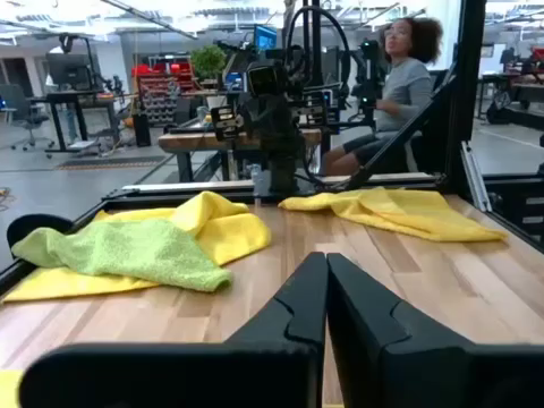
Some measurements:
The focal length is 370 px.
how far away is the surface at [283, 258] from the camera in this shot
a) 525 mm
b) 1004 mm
a)
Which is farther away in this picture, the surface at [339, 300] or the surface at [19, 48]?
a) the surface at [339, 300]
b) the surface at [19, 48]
b)
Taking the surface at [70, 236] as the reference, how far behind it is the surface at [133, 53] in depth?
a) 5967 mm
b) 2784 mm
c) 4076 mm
c)
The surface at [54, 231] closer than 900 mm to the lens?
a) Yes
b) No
a)
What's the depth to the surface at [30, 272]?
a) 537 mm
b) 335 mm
a)
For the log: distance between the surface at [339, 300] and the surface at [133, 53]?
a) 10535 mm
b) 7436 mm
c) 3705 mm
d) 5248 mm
d)
